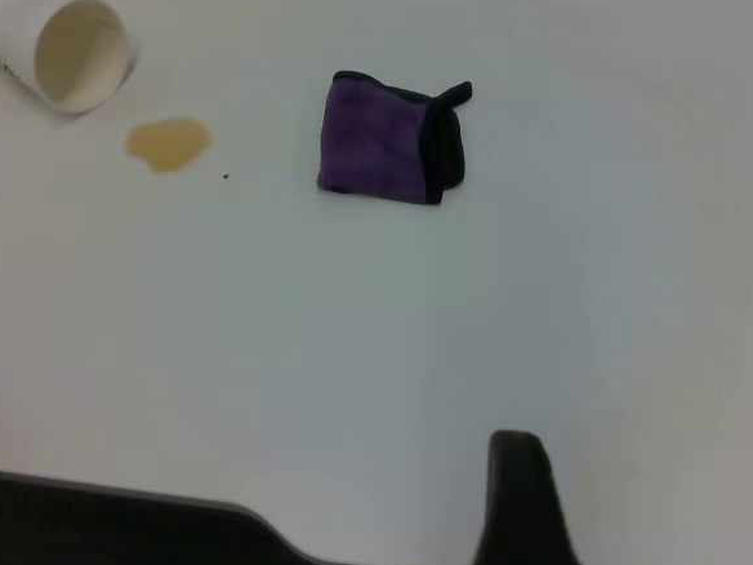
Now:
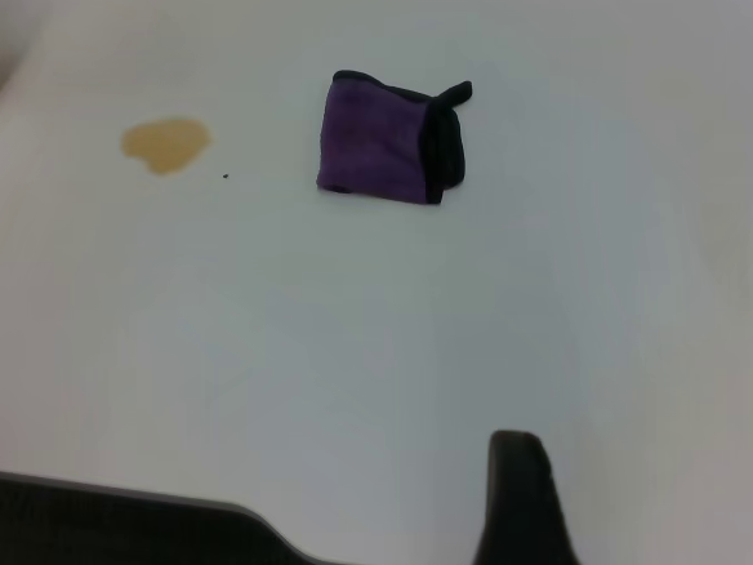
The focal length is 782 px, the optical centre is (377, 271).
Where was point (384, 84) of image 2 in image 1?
[384, 84]
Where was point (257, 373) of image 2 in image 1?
[257, 373]
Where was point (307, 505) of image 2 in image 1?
[307, 504]
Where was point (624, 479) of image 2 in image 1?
[624, 478]
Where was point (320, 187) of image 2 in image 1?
[320, 187]
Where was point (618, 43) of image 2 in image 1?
[618, 43]
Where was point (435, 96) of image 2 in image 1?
[435, 96]
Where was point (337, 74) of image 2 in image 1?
[337, 74]
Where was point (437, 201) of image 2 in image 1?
[437, 201]
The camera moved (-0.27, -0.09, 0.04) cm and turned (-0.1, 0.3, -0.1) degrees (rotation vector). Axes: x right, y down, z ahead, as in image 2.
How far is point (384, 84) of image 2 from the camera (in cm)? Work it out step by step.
Match in image 1: (384, 84)
Lens distortion: small
With the camera's turn undone = (384, 84) rotated by (0.1, -0.3, 0.1) degrees = (380, 83)
Parallax in x = 380 - 384 = -4 px, too small to triangulate
Depth by eye ≈ 65.0 cm
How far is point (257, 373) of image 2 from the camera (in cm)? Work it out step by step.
Match in image 1: (257, 373)
Lens distortion: small
With the camera's turn undone = (257, 373) rotated by (0.1, -0.3, 0.1) degrees = (253, 371)
Parallax in x = 253 - 257 = -4 px, too small to triangulate
Depth by eye ≈ 51.2 cm
